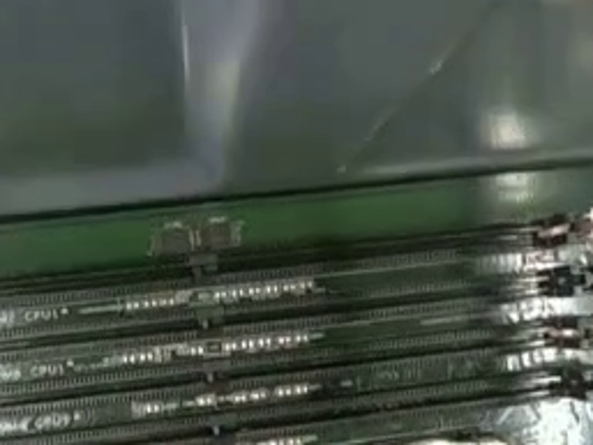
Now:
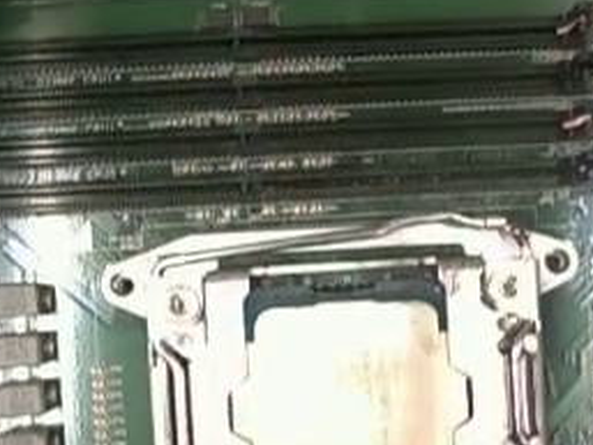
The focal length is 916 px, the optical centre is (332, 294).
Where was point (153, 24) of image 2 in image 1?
[101, 250]
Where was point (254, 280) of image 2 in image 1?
out of view
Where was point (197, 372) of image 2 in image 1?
out of view
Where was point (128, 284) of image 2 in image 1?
out of view
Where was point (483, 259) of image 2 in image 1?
out of view
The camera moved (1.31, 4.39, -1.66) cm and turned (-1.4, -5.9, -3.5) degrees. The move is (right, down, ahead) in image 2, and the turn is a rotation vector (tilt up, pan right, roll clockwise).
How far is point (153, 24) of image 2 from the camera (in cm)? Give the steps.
In image 1: (101, 250)
Lens distortion: small
With the camera's turn undone = (101, 250) rotated by (1.4, 5.9, 3.5) degrees = (202, 218)
Parallax in y = 218 - 24 = 194 px
Pixels from centre = 218 - 294 = -76 px
Depth = (focal length * move down - pixels from centre * move ahead) / parallax = (916 * 4.39 - (-76) * (-1.66)) / 194 = (4021.24 - 126.16) / 194 = 3895.08 / 194 = 20.1 cm
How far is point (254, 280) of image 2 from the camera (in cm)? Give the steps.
In image 1: out of view, so can't triangulate
Estimated depth ~ 19.5 cm
